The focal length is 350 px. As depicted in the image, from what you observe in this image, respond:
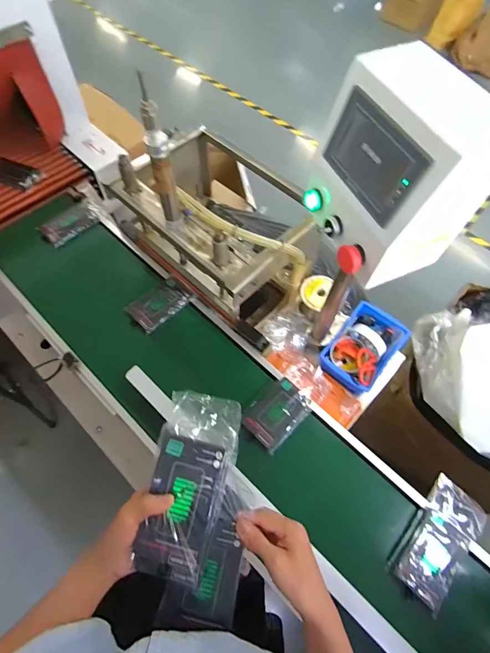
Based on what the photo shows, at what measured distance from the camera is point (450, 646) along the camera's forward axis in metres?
0.548

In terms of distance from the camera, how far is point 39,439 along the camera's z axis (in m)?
1.451

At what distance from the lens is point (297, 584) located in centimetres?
36.6

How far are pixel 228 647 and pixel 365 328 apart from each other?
0.618 m

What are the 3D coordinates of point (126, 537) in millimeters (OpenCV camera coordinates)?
(-133, 237, 392)

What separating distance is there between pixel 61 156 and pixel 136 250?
437 millimetres

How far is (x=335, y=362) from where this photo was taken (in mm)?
826

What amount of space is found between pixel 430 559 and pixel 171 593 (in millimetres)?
442

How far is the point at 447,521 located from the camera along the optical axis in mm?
624

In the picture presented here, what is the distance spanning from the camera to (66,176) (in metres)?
1.002

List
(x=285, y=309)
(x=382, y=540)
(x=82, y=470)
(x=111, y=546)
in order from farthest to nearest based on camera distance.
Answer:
(x=82, y=470) → (x=285, y=309) → (x=382, y=540) → (x=111, y=546)

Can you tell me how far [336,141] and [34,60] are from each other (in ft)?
2.961

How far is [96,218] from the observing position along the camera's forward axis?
917 mm

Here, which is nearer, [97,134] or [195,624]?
[195,624]

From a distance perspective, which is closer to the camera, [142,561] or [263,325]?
[142,561]

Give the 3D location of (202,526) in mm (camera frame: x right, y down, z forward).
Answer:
(-48, 228, 397)

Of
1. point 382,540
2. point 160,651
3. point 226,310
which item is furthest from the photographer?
point 226,310

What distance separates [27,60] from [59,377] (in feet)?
2.606

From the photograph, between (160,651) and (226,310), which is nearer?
(160,651)

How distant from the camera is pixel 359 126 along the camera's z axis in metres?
0.399

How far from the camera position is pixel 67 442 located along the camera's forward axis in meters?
1.472

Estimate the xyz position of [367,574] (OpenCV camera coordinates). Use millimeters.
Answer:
(213, 433, 608)

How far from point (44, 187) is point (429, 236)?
1001mm
